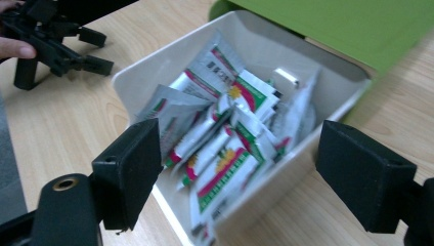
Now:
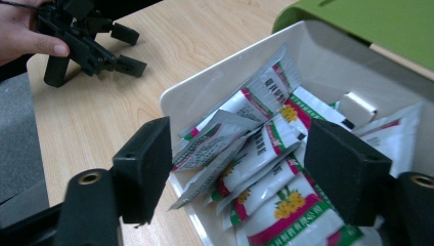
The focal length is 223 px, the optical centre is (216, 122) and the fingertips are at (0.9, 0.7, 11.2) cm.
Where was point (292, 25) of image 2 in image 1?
[224, 15]
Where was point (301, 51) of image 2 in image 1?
[237, 38]
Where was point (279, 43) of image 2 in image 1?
[215, 31]
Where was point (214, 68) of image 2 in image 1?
[159, 53]
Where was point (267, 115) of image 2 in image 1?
[215, 94]
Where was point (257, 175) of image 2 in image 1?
[201, 141]
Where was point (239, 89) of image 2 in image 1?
[182, 71]
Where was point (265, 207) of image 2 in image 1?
[209, 167]
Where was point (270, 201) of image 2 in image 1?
[213, 161]
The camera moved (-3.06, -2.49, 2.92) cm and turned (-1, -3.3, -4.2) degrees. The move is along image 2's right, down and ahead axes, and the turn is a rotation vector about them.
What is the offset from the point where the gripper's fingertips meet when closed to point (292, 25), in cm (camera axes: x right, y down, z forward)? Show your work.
In image 1: (224, 15)
Lens distortion: small
Without the rotation = (224, 15) rotated by (1, 3.3, 4.2) degrees = (245, 11)
Disparity in x = 245 - 292 = -47 px
Pixels from centre = 245 - 216 = 29 px
Depth = (focal length * move right - pixels from centre * move ahead) / disparity = (223 * (-3.06) - 29 * 2.92) / (-47) = (-682.38 - 84.68) / (-47) = -767.06 / (-47) = 16.3 cm
Right of the camera = (x - centre x) * depth / focal length = (292 - 216) * 16.3 / 223 = 5.6 cm
Down from the camera = (y - centre y) * depth / focal length = (25 - 122) * 16.3 / 223 = -7.1 cm
From the fingertips = (right, down, depth) - fingertips = (5.6, -7.1, 16.3) - (0.9, 0.7, 11.2) = (4.7, -7.8, 5.1) cm
Between the fingers? no
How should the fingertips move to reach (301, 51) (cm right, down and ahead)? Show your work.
In image 1: (237, 38)
Lens distortion: small
Without the rotation = (237, 38) rotated by (1, 3.3, 4.2) degrees = (257, 35)
Disparity in x = 257 - 301 = -44 px
Pixels from centre = 257 - 216 = 41 px
Depth = (focal length * move right - pixels from centre * move ahead) / disparity = (223 * (-3.06) - 41 * 2.92) / (-44) = (-682.38 - 119.72) / (-44) = -802.1 / (-44) = 18.2 cm
Right of the camera = (x - centre x) * depth / focal length = (301 - 216) * 18.2 / 223 = 6.9 cm
Down from the camera = (y - centre y) * depth / focal length = (51 - 122) * 18.2 / 223 = -5.8 cm
From the fingertips = (right, down, depth) - fingertips = (6.9, -5.8, 18.2) - (0.9, 0.7, 11.2) = (6.0, -6.5, 7.0) cm
Between the fingers? no
